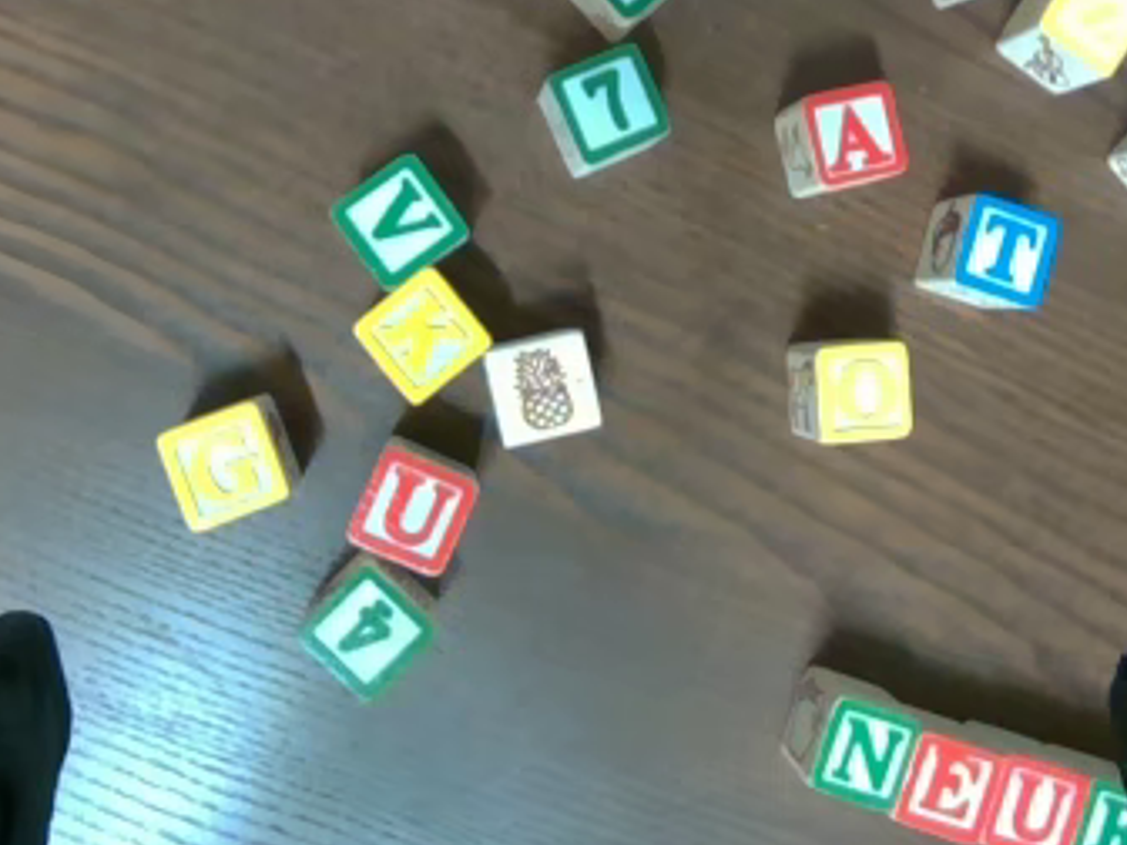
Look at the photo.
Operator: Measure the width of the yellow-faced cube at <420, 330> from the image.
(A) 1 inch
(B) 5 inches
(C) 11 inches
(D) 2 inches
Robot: A
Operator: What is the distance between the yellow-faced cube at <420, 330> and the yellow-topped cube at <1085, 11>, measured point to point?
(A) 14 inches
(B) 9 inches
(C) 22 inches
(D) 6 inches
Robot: B
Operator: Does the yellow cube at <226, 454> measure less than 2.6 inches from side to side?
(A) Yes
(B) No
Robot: A
